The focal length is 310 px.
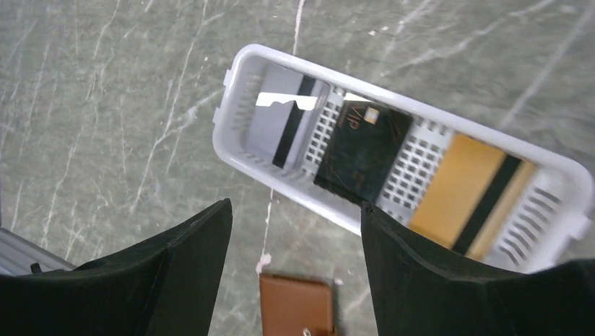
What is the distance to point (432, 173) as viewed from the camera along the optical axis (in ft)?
0.810

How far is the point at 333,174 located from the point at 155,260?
0.681ft

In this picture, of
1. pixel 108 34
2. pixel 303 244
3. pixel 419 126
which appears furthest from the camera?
pixel 108 34

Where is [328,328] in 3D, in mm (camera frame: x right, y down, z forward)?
(30, 153, 296)

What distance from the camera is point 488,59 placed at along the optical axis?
22.8cm

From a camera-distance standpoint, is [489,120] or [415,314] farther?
[489,120]

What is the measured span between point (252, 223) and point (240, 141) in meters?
0.090

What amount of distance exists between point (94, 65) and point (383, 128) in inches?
14.71

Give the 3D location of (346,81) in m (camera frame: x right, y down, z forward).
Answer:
(0.036, -0.064, 0.232)

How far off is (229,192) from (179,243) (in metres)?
0.253

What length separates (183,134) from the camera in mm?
357

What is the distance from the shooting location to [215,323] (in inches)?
14.73

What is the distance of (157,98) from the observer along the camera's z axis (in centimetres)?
36.6

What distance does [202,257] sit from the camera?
0.109 metres

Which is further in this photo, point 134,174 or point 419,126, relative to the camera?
point 134,174

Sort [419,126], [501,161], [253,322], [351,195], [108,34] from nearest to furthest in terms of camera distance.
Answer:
[501,161] → [419,126] → [351,195] → [253,322] → [108,34]

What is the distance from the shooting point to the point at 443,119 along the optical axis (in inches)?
8.27

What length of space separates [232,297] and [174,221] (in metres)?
0.113

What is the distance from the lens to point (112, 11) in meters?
0.378

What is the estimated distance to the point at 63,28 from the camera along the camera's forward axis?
0.418 meters

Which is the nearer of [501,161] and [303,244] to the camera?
[501,161]

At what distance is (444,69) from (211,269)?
22.3cm

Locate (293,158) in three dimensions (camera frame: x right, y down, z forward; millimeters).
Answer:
(-3, -9, 289)
